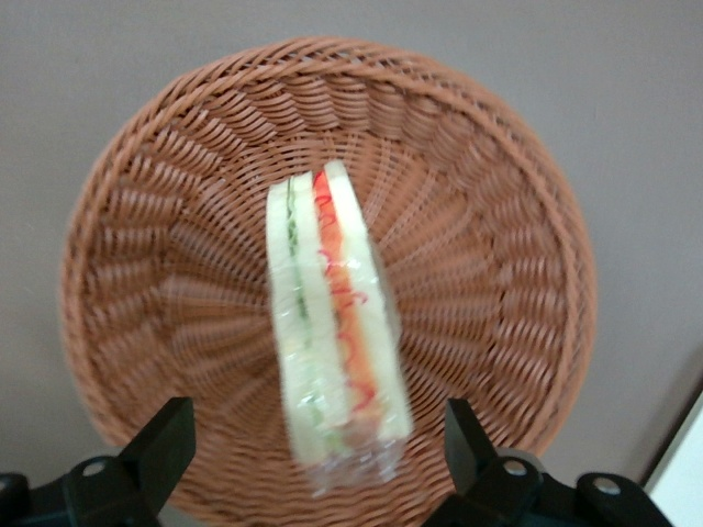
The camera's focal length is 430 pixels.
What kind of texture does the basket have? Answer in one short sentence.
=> It has a woven wicker texture.
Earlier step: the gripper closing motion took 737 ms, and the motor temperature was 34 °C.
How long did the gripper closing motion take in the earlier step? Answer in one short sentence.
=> The gripper closing motion took 737 ms.
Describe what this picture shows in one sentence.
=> A wrapped sandwich lies in a round brown wicker basket on a grey surface, with two black gripper fingers at the bottom of the view.
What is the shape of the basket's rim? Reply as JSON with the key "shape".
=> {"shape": "round"}
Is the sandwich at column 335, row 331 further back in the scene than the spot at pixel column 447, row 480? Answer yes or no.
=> no
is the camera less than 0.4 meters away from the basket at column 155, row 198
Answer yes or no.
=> yes
